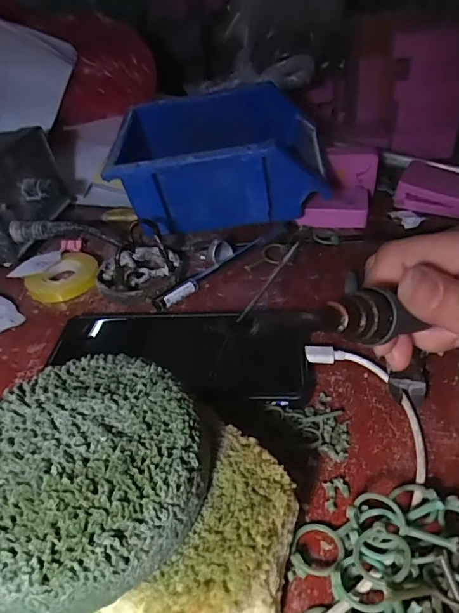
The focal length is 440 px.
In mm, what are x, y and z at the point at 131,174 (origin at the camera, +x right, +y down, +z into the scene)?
(-77, -104, 346)

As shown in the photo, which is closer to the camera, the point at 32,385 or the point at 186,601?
the point at 186,601

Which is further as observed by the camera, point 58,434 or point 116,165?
point 116,165

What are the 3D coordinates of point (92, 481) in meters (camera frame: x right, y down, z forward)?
(-0.048, 0.062, 0.155)

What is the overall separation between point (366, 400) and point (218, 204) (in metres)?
0.206

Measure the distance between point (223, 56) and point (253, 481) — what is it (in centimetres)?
53.8

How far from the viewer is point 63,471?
0.523 feet

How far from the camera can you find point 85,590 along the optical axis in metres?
0.136

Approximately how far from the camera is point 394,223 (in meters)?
0.398

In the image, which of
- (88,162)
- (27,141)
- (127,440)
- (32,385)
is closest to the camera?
(127,440)

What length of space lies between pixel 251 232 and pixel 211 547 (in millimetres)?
279

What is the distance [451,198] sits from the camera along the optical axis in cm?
38.9

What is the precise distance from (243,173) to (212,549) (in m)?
0.264

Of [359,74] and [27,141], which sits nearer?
[27,141]

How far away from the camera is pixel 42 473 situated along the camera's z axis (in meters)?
0.159

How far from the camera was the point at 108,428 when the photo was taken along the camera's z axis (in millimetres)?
173

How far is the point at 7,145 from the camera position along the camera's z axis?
1.213 ft

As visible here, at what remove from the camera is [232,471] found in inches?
7.06

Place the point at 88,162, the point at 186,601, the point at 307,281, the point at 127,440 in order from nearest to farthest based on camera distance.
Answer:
the point at 186,601
the point at 127,440
the point at 307,281
the point at 88,162

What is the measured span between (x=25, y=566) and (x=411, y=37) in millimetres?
498

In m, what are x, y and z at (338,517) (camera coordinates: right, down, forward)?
(0.050, 0.097, 0.201)

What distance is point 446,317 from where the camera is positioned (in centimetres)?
17.6

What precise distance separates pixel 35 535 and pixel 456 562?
0.155 meters
